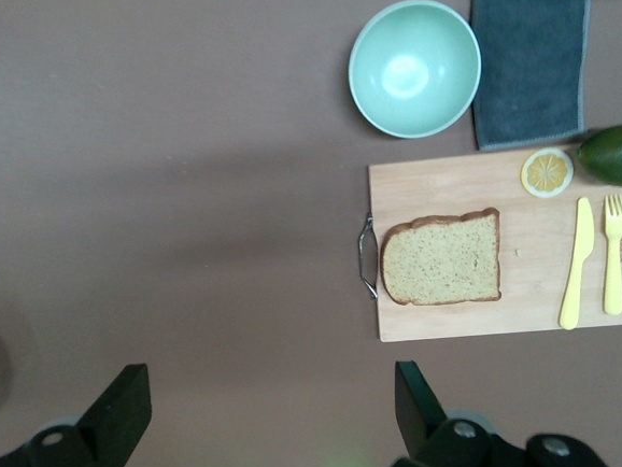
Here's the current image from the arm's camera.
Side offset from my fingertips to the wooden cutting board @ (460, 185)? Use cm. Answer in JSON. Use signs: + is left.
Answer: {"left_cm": -20.4}
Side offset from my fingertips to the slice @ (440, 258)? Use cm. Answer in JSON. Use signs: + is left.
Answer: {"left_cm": -18.5}
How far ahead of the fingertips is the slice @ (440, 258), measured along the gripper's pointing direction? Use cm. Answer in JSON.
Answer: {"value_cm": 34.1}
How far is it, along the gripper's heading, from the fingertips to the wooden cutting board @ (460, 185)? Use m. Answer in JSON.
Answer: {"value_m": 0.339}
